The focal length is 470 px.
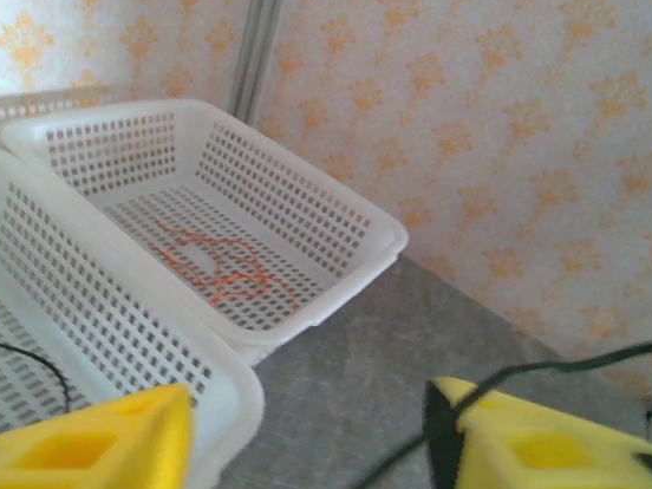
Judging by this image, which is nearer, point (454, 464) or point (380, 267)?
point (454, 464)

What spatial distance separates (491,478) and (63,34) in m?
0.575

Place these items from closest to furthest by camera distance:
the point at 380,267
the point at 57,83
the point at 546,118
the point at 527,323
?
1. the point at 380,267
2. the point at 57,83
3. the point at 546,118
4. the point at 527,323

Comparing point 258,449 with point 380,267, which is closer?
point 258,449

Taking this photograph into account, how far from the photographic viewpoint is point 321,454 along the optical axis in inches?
14.92

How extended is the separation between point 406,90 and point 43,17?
44.5cm

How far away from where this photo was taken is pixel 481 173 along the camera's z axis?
0.634m

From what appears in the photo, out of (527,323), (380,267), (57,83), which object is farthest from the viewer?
(527,323)

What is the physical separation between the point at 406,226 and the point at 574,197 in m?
0.228

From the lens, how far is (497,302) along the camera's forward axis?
68.9 cm

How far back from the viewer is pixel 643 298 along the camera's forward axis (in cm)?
59.1

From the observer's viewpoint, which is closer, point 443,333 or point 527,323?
point 443,333

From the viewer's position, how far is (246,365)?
0.292m

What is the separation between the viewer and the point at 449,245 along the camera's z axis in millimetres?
695

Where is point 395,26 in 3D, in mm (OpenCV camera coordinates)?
(93, -293, 620)

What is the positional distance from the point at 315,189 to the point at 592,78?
338 mm

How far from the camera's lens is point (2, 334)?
14.12 inches

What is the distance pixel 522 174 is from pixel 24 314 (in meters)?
0.578

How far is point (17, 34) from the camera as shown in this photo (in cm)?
43.9

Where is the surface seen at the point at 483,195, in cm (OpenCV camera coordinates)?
(21.5, -6.7, 64.4)

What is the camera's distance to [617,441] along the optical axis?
68 mm

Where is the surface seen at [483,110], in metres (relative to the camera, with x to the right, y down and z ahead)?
(0.203, -0.173, 0.604)

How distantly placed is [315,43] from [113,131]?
33.3cm
